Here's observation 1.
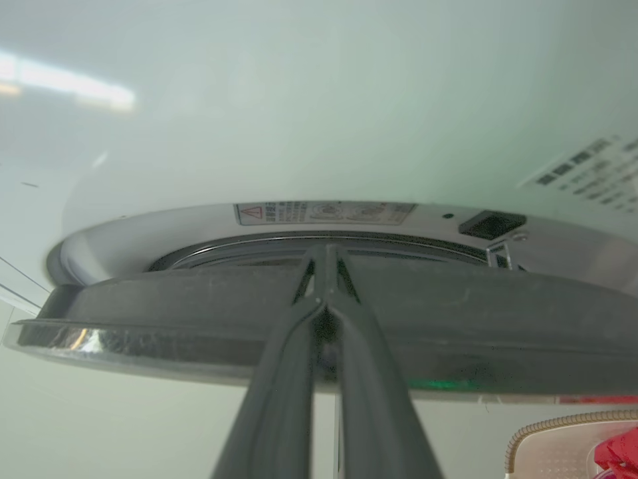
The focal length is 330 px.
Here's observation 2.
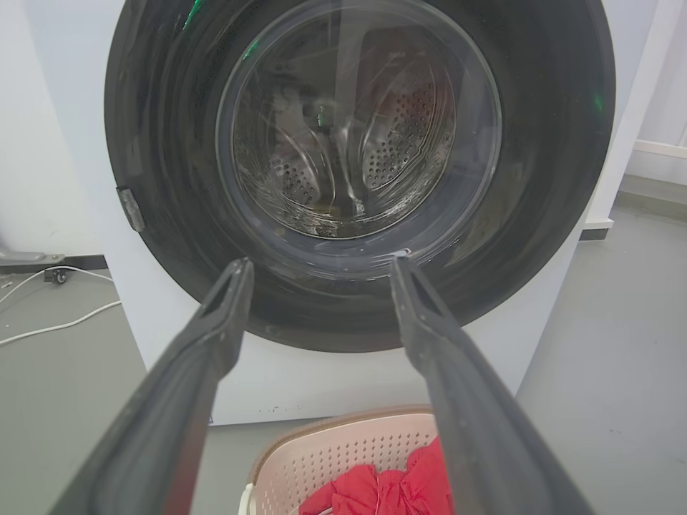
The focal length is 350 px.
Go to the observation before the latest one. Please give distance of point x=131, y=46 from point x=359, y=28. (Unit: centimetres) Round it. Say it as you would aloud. Five centimetres
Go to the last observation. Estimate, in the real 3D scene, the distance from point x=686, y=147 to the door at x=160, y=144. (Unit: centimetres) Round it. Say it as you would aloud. Two hundred one centimetres
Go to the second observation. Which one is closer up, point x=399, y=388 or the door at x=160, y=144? The door at x=160, y=144
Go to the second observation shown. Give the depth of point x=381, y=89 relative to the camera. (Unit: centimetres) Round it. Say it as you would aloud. Thirty-nine centimetres
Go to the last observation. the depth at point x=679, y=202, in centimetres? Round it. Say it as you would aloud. One hundred thirty-seven centimetres
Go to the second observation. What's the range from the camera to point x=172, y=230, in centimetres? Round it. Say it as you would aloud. Thirty-seven centimetres
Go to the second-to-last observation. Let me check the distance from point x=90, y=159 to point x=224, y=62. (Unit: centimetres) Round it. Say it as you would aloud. Six centimetres
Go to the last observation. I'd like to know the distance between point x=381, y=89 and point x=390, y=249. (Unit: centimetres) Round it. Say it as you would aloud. Twenty centimetres
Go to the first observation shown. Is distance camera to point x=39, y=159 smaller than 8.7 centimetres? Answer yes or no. No
